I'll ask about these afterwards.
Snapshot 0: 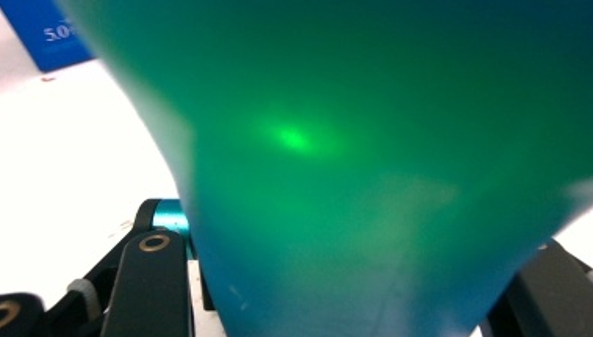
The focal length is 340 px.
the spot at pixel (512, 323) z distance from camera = 0.068 m.
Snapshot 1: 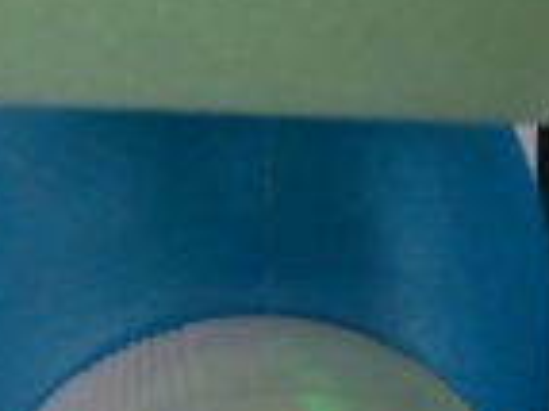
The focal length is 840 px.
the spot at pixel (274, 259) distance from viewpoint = 0.082 m.
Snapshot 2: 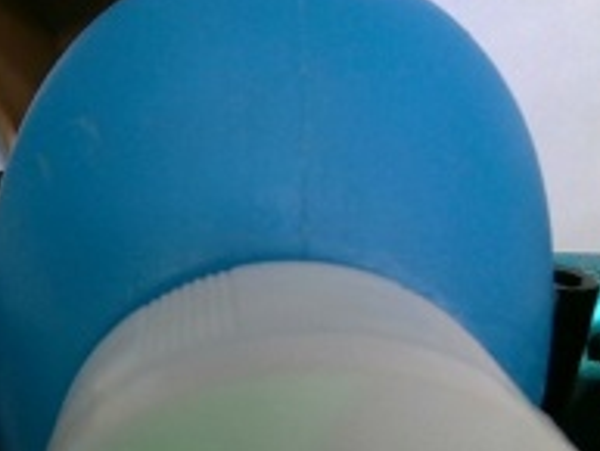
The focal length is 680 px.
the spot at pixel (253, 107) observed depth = 0.086 m.
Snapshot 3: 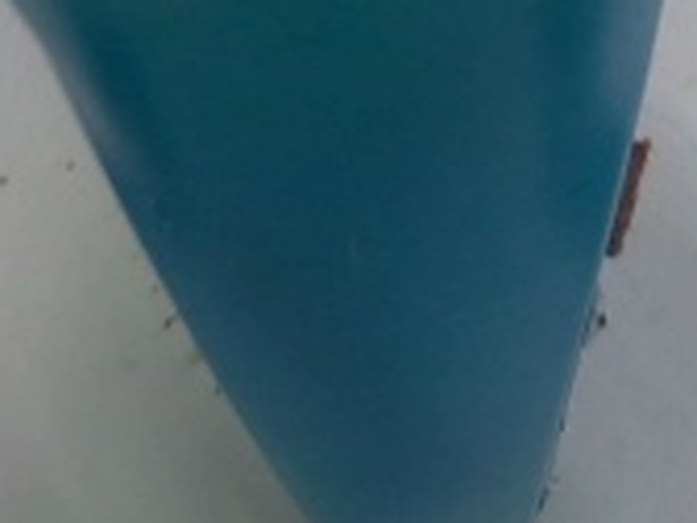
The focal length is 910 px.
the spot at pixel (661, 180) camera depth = 0.203 m.
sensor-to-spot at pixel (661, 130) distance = 0.209 m.
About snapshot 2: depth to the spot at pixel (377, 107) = 0.091 m.
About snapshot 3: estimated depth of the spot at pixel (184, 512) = 0.180 m.
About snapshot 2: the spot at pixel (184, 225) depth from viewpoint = 0.081 m.
